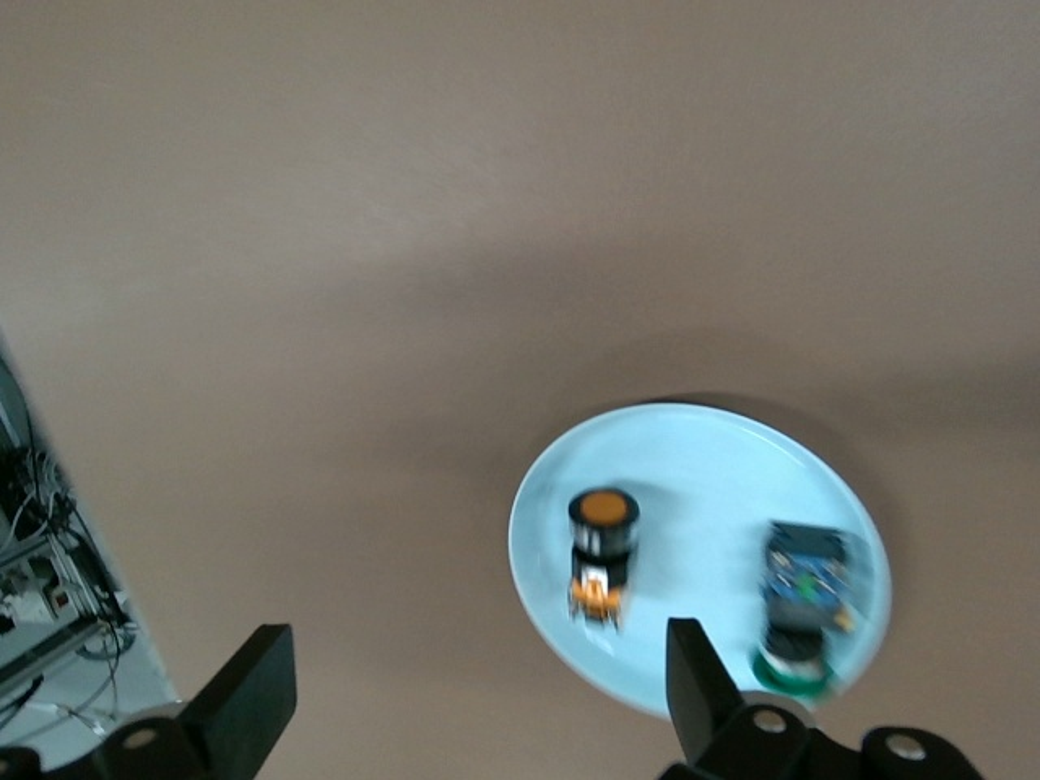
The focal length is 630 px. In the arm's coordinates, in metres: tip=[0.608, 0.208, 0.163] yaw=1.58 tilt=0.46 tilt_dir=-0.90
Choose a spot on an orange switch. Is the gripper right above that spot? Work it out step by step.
Orange switch: at (602, 551)
Where the gripper would land: (624, 413)
Error right in the picture ≈ -0.003 m
Error up in the picture ≈ -0.061 m
Picture right, in the arm's axes = (cos(yaw), sin(yaw)) = (cos(1.58), sin(1.58)) = (-0.009, 1.000)
Picture up, in the arm's axes = (-sin(yaw), cos(yaw)) = (-1.000, -0.009)
Move = error right · picture right + error up · picture up = -0.003 · (-0.009, 1.000) + (-0.061) · (-1.000, -0.009) = (0.061, -0.002) m
Target = tip + move = (0.608, 0.208) + (0.061, -0.002) = (0.669, 0.206) m
Length of the move = √(0.061² + (-0.002)²) = 0.061 m
Lined up (within 0.02 m)? 0.061 ≥ 0.02, so no
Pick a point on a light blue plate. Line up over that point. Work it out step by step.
Light blue plate: at (699, 472)
Where the gripper would land: (624, 413)
Error right in the picture ≈ 0.037 m
Error up in the picture ≈ -0.030 m
Picture right, in the arm's axes = (cos(yaw), sin(yaw)) = (cos(1.58), sin(1.58)) = (-0.009, 1.000)
Picture up, in the arm's axes = (-sin(yaw), cos(yaw)) = (-1.000, -0.009)
Move = error right · picture right + error up · picture up = 0.037 · (-0.009, 1.000) + (-0.030) · (-1.000, -0.009) = (0.030, 0.037) m
Target = tip + move = (0.608, 0.208) + (0.030, 0.037) = (0.638, 0.245) m
Length of the move = √(0.030² + 0.037²) = 0.048 m
Lined up before moving (within 0.02 m)? 0.048 ≥ 0.02, so no
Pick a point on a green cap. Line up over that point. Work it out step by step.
Green cap: at (792, 680)
Where the gripper would land: (624, 413)
Error right in the picture ≈ 0.090 m
Error up in the picture ≈ -0.119 m
Picture right, in the arm's axes = (cos(yaw), sin(yaw)) = (cos(1.58), sin(1.58)) = (-0.009, 1.000)
Picture up, in the arm's axes = (-sin(yaw), cos(yaw)) = (-1.000, -0.009)
Move = error right · picture right + error up · picture up = 0.090 · (-0.009, 1.000) + (-0.119) · (-1.000, -0.009) = (0.118, 0.091) m
Target = tip + move = (0.608, 0.208) + (0.118, 0.091) = (0.726, 0.299) m
Length of the move = √(0.118² + 0.091²) = 0.149 m
Lined up before moving (within 0.02 m)? 0.149 ≥ 0.02, so no
